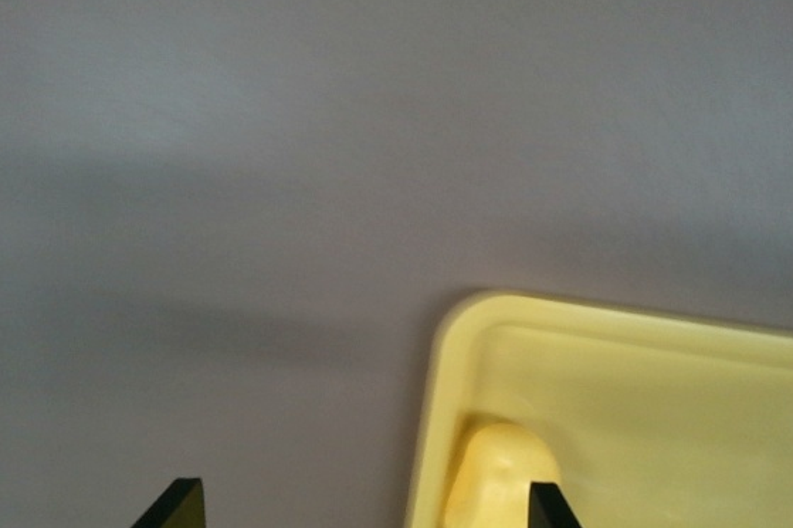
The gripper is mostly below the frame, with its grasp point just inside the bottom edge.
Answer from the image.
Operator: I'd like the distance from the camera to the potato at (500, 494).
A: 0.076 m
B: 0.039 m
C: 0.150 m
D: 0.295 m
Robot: D
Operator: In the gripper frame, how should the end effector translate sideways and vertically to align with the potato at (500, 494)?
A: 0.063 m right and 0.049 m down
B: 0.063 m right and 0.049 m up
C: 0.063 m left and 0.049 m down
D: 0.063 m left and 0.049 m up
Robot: A
